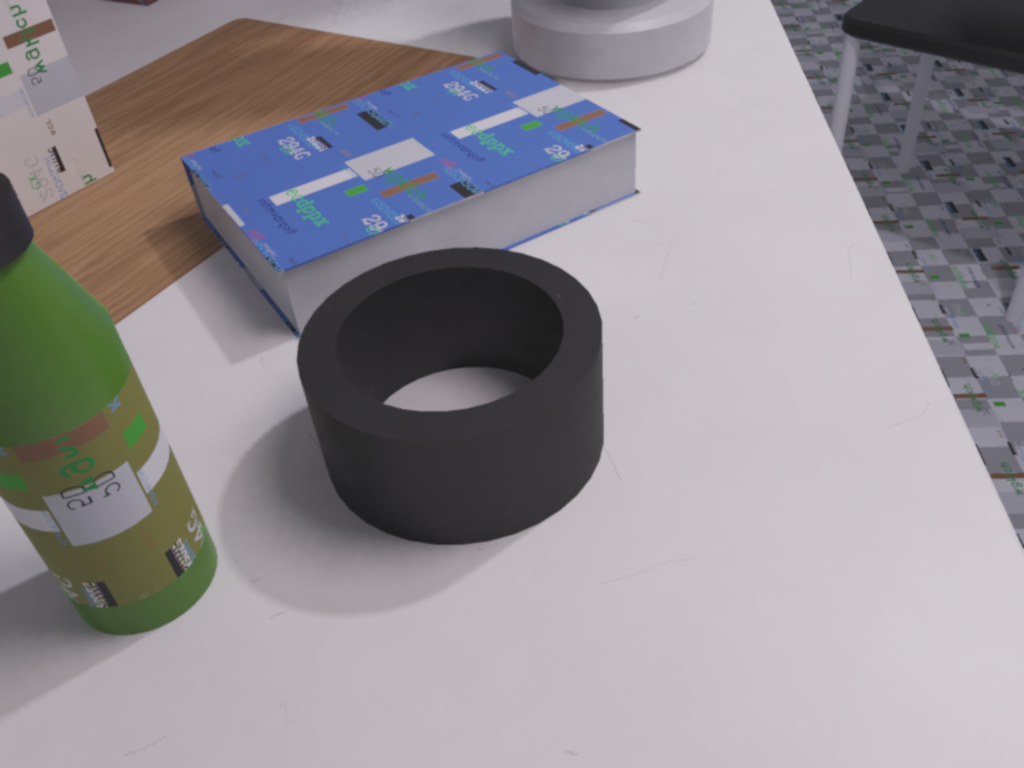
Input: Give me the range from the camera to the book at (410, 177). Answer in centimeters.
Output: 41.6
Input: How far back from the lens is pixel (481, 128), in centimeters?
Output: 44.7
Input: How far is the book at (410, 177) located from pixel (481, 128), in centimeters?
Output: 5.3
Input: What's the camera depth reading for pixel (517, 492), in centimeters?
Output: 29.2
